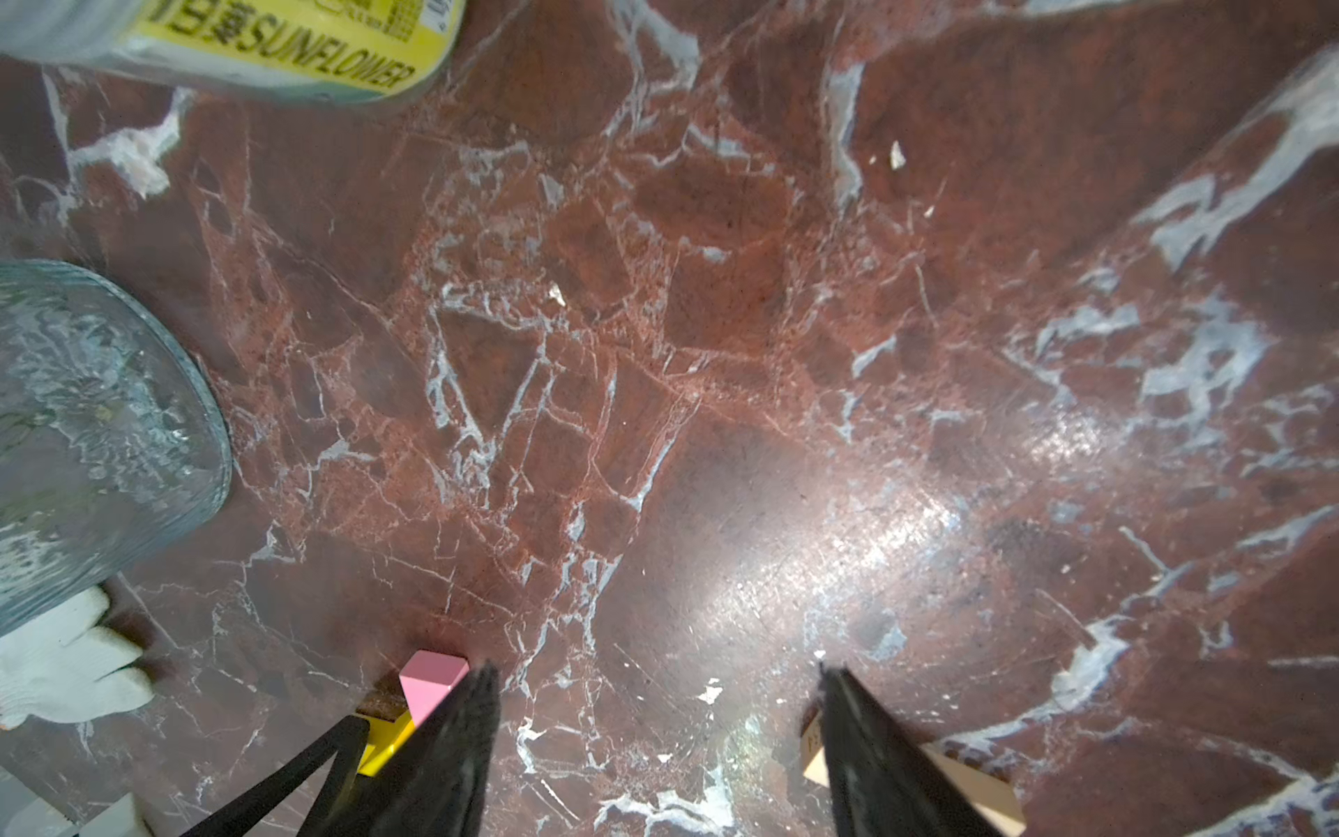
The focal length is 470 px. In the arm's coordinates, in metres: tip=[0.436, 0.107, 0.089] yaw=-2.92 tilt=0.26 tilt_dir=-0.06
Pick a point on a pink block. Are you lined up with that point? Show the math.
Pink block: at (429, 675)
Going straight down, the gripper lands at: (718, 476)
Offset right in the picture ≈ -0.136 m
Offset up in the picture ≈ -0.116 m
Picture right, in the arm's axes = (cos(yaw), sin(yaw)) = (cos(-2.92), sin(-2.92)) = (-0.976, -0.220)
Picture up, in the arm's axes = (-sin(yaw), cos(yaw)) = (0.220, -0.976)
Move = offset right × picture right + offset up × picture up = -0.136 × (-0.976, -0.220) + (-0.116) × (0.220, -0.976) = (0.107, 0.143) m
Goal = tip + move = (0.436, 0.107) + (0.107, 0.143) = (0.543, 0.250) m
Distance to move = √(0.107² + 0.143²) = 0.179 m
Lined up (within 0.02 m)? 0.179 ≥ 0.02, so no
